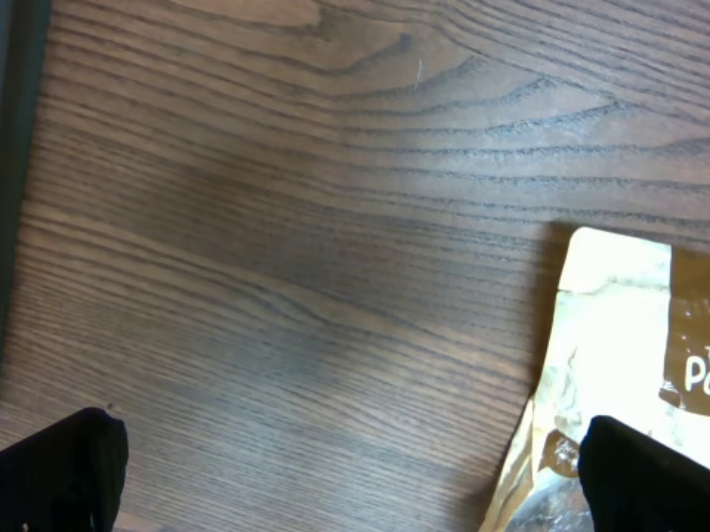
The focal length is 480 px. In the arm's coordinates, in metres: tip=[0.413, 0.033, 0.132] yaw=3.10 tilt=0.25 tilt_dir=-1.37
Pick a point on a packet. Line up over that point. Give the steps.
Packet: pixel (682, 356)
Spot straight below the gripper: (364, 276)
Offset right in the image: about 0.129 m
Offset up in the image: about -0.021 m
Image right, in the arm's axes = (cos(yaw), sin(yaw)) = (cos(3.10), sin(3.10)) = (-0.999, 0.042)
Image up, in the arm's axes = (-sin(yaw), cos(yaw)) = (-0.042, -0.999)
Move = offset right * image right + offset up * image up = 0.129 * (-0.999, 0.042) + (-0.021) * (-0.042, -0.999) = (-0.128, 0.026) m
Goal = tip + move = (0.413, 0.033) + (-0.128, 0.026) = (0.285, 0.059) m
Distance to move = sqrt((-0.128)^2 + 0.026^2) = 0.131 m
Lined up already (within 0.02 m)? 0.131 >= 0.02, so no
